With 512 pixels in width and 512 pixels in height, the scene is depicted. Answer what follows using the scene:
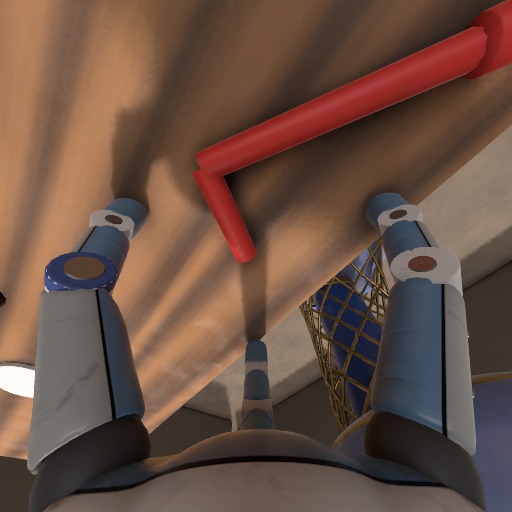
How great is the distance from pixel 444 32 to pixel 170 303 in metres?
0.204

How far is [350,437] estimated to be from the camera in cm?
22.7

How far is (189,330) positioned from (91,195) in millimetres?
119

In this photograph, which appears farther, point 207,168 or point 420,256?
point 207,168

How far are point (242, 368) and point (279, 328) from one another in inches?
20.58

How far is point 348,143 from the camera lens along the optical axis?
0.103m

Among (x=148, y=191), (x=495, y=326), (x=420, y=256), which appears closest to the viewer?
(x=420, y=256)

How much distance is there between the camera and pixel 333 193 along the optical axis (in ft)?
0.379

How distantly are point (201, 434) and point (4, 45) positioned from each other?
2.393 m

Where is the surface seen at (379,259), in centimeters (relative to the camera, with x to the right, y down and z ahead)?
(41.5, 1.2, 68.6)

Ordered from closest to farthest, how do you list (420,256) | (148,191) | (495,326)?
1. (420,256)
2. (148,191)
3. (495,326)

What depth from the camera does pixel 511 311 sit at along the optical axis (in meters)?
0.989

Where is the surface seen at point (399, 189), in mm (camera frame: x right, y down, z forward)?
(81, -37, 115)

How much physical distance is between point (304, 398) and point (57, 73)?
6.749 feet

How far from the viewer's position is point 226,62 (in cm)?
8.6

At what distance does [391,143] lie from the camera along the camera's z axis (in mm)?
103

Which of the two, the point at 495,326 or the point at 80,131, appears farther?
the point at 495,326

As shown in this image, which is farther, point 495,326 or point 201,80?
point 495,326

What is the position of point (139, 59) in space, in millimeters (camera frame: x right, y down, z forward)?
(-48, -82, 85)

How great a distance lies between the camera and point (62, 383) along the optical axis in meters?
0.043

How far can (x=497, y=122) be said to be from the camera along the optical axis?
9.9 centimetres

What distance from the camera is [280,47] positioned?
0.275 feet

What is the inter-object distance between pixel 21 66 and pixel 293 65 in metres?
0.114
